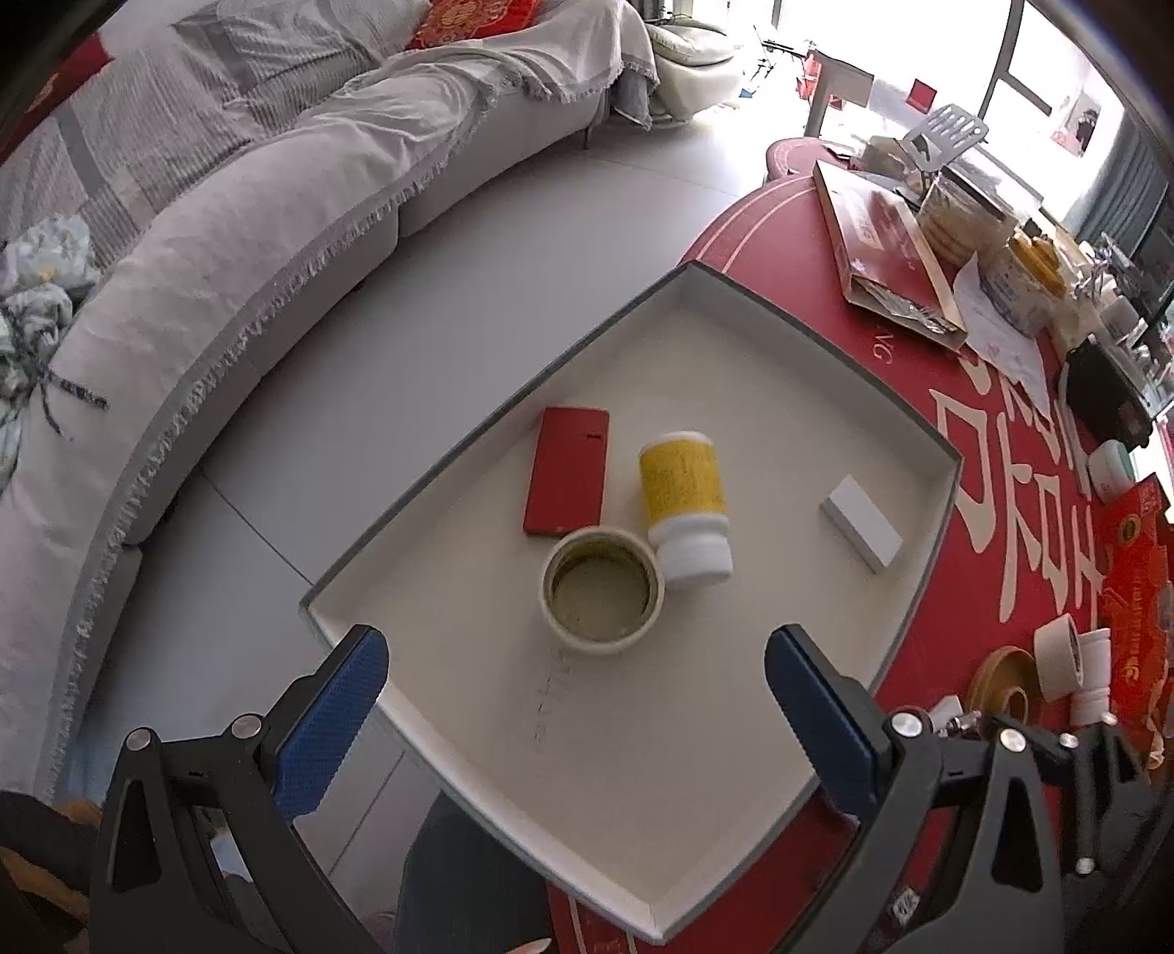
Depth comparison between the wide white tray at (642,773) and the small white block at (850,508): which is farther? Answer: The small white block
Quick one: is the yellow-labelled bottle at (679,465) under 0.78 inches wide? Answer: No
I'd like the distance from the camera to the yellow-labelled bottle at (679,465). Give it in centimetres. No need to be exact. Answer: ~18 centimetres
